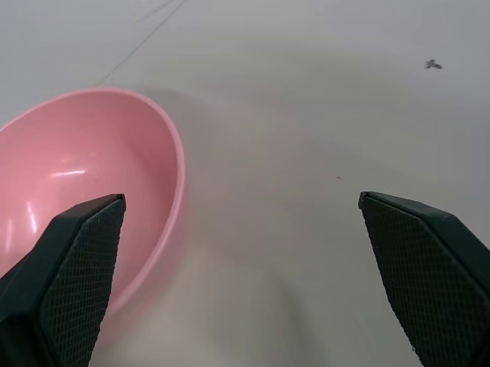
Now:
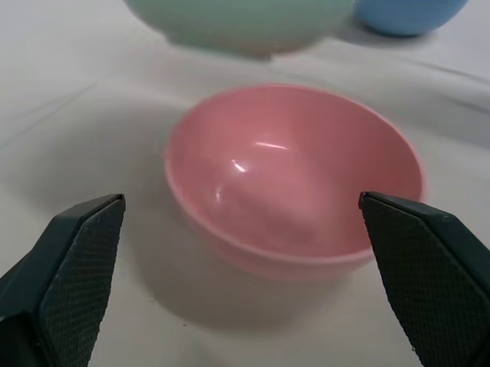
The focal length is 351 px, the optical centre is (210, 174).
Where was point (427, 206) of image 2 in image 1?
on the gripper
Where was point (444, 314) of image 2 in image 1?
on the gripper
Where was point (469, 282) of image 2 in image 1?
on the gripper
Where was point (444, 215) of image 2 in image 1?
on the gripper
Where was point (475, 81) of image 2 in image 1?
out of view
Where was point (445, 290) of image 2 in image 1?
on the gripper
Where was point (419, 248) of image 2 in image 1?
on the gripper
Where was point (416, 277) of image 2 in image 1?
on the gripper
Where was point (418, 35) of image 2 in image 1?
out of view
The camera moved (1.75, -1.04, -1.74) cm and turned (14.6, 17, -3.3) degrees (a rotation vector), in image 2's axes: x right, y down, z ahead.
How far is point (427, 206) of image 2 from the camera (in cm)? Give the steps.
Match in image 1: it moves with the camera, so can't triangulate
Depth by eye ~ 8.3 cm
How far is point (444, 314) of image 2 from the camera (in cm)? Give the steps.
Match in image 1: it moves with the camera, so can't triangulate
Depth by eye ~ 6.6 cm
